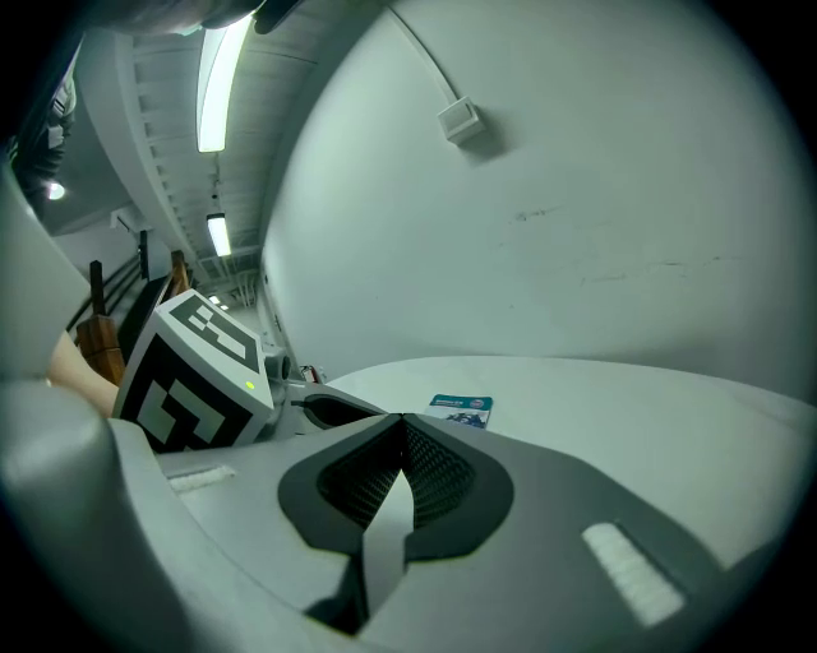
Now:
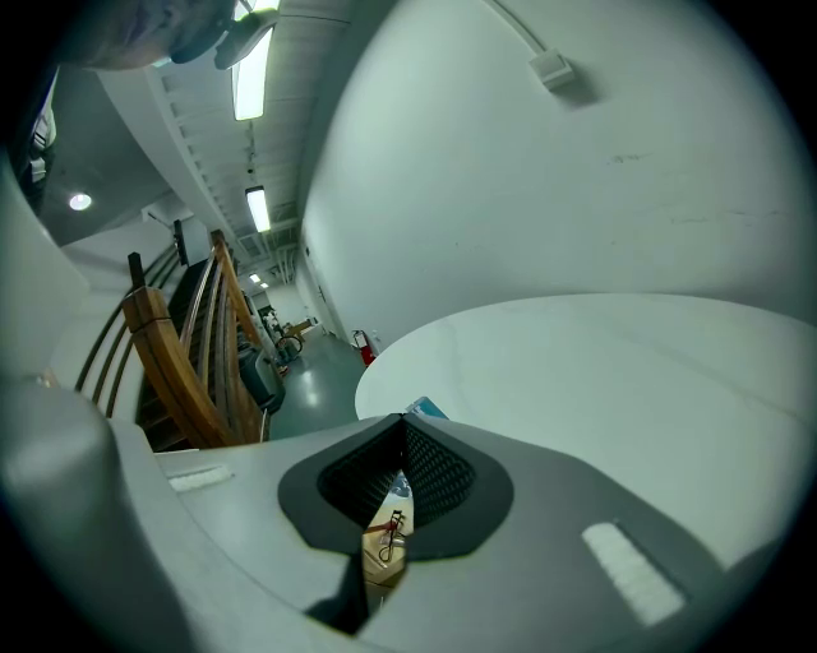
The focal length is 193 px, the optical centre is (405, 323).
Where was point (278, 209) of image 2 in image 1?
[240, 235]
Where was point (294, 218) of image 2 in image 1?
[255, 245]
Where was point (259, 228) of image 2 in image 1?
[219, 253]
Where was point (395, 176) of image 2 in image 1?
[331, 225]
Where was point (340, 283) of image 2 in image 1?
[292, 316]
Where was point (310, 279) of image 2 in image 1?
[268, 307]
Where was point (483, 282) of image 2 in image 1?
[400, 335]
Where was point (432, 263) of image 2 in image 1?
[360, 312]
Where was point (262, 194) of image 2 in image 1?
[223, 221]
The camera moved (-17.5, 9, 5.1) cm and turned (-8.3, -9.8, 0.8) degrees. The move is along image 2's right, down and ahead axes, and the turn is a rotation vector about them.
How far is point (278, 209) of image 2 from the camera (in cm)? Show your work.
In image 1: (240, 235)
Lens distortion: too large to triangulate
Depth by eye: about 247.0 cm
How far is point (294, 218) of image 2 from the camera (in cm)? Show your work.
In image 1: (255, 245)
Lens distortion: too large to triangulate
Depth by eye: about 275.0 cm
